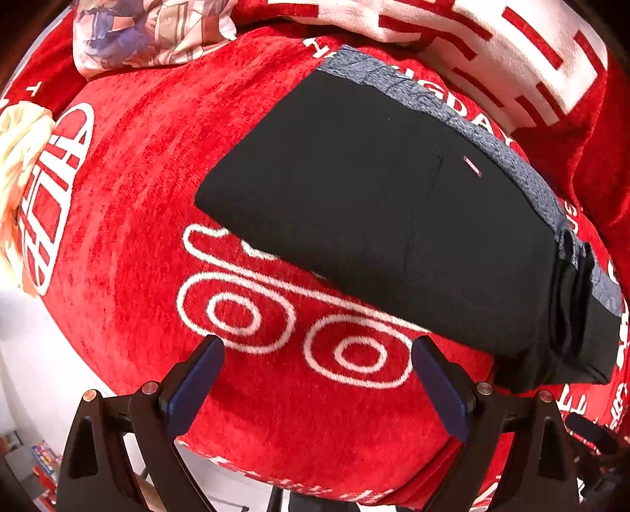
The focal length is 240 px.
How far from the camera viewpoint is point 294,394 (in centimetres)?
14.8

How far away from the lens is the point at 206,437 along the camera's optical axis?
0.150 meters

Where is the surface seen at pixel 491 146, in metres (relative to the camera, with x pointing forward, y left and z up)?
(0.146, -0.148, 0.101)

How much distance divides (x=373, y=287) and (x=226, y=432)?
0.158 m

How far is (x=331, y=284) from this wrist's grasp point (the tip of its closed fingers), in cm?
3.4

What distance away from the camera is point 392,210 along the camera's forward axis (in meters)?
0.145

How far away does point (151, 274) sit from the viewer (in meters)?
0.143

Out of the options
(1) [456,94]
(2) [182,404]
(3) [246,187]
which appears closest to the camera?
(2) [182,404]

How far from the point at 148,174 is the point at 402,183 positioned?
0.621ft

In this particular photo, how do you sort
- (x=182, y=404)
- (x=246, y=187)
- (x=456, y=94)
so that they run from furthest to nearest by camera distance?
(x=456, y=94) > (x=246, y=187) > (x=182, y=404)

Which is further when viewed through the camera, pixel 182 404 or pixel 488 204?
pixel 488 204

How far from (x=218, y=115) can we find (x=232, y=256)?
0.380 feet

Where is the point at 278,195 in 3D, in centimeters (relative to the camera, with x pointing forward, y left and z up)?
(14.1, 2.3, 4.3)

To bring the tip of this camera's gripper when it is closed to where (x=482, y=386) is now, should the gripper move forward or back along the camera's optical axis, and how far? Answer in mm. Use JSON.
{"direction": "back", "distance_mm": 66}

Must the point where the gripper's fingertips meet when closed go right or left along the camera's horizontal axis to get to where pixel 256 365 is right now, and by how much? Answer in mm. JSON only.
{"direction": "left", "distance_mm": 39}

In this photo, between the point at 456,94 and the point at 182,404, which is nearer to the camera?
the point at 182,404

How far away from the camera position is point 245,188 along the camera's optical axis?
138 mm

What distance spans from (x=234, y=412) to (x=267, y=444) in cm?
4.0

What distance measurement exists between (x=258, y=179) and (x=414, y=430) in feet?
0.735

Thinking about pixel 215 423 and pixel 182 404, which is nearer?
pixel 182 404

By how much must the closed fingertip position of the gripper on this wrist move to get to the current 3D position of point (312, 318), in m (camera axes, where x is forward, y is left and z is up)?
(0.021, 0.002, 0.002)

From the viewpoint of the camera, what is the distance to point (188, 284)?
146mm

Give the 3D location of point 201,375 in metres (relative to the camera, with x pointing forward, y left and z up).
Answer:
(0.086, 0.048, -0.045)

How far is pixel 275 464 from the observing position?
0.154m

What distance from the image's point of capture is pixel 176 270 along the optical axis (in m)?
0.146

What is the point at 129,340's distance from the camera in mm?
142

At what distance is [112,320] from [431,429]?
11.19 inches
